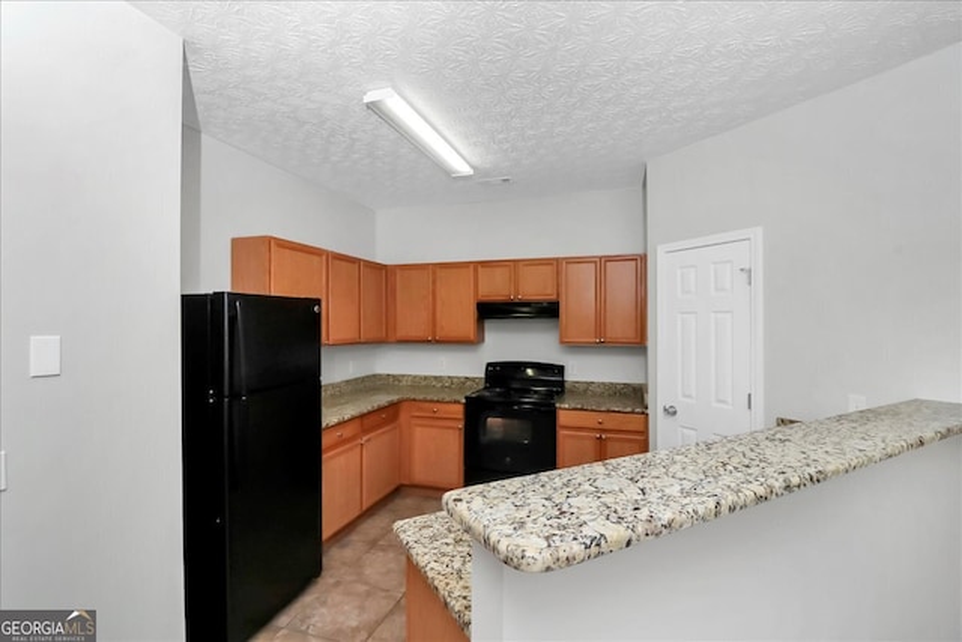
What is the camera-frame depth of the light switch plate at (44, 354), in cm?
127.4
